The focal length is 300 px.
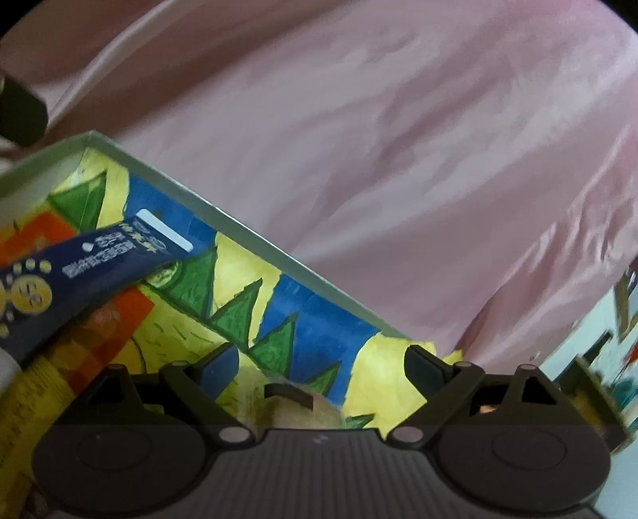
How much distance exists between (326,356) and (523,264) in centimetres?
41.4

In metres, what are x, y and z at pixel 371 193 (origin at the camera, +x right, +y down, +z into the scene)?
(0.045, -0.077, 0.259)

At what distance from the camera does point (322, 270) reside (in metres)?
0.292

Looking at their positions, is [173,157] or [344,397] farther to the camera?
[173,157]

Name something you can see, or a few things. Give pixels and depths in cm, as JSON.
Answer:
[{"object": "painted yellow-blue-green cardboard box", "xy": [255, 236], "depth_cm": 20.6}]

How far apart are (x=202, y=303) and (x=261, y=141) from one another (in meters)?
0.153

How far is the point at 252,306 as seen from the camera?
0.659 ft

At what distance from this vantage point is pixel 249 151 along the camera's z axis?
0.240 meters

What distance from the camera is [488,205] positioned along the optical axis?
271 millimetres

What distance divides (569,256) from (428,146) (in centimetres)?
36.5

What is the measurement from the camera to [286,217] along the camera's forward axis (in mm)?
263

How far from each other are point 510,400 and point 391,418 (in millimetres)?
170

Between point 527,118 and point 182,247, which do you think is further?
point 527,118

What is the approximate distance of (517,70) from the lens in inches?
7.95

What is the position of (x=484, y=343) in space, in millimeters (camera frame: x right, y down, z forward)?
(274, 111, 438)

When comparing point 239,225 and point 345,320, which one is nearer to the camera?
point 239,225

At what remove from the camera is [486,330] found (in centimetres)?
44.3

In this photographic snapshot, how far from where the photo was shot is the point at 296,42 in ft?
0.704
